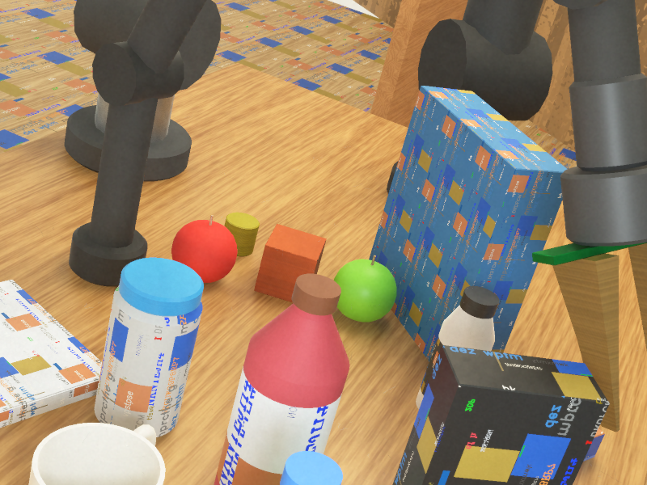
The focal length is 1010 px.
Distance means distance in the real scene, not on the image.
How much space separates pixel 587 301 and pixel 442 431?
0.13m

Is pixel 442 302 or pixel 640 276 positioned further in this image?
pixel 442 302

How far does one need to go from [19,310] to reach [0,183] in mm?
261

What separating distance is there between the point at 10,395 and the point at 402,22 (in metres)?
1.37

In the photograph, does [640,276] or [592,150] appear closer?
[592,150]

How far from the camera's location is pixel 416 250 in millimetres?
972

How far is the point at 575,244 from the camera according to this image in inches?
25.22

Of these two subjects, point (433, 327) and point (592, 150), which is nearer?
point (592, 150)

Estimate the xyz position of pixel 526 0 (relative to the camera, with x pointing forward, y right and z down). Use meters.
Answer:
(1.131, 0.226, -0.271)

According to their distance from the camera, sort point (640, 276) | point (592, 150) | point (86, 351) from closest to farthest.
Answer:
point (592, 150)
point (640, 276)
point (86, 351)

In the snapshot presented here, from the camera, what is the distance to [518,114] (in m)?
1.20

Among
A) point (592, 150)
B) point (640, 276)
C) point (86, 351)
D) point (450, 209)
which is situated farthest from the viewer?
point (450, 209)

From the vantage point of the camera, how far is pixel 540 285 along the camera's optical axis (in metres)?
1.15

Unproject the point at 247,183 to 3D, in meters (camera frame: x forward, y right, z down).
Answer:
(1.198, -0.090, -0.069)

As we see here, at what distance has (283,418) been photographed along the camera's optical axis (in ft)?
2.15

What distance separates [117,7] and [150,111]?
9.90 inches

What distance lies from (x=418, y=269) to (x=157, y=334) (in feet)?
1.11

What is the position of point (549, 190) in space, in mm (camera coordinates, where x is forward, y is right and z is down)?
(856, 191, -44)

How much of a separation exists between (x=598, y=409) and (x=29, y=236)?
59.3 centimetres

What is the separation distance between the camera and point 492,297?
834 millimetres

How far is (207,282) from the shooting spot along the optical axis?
3.151 feet

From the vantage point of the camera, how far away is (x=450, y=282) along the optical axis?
914 millimetres

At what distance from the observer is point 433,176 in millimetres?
947
